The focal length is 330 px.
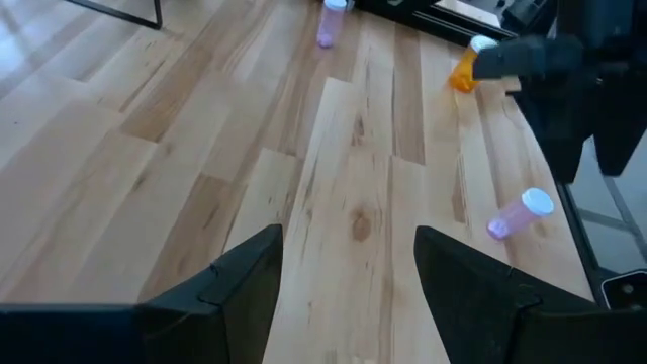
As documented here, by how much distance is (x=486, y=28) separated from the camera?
0.58 meters

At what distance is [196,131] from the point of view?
319 millimetres

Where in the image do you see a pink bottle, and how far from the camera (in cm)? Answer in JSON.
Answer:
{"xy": [521, 214], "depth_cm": 31.0}

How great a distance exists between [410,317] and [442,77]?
369 millimetres

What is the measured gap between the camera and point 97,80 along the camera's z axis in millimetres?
322

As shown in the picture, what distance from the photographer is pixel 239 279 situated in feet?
0.22

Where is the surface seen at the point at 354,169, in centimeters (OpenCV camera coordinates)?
(3.0, -1.7, 34.6)

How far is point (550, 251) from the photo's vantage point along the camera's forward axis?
1.161ft

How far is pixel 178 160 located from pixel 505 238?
0.34 meters

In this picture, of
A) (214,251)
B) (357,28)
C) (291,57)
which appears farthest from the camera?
(357,28)

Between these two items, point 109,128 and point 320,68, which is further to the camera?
point 320,68

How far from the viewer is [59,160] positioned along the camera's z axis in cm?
26.8

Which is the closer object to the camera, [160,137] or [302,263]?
[302,263]

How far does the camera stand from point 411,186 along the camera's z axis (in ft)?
1.16

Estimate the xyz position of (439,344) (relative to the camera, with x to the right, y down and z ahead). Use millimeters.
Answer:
(93, 131, 267)

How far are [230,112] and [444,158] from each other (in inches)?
9.86

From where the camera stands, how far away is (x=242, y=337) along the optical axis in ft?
0.22

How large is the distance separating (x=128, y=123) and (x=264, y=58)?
182 millimetres
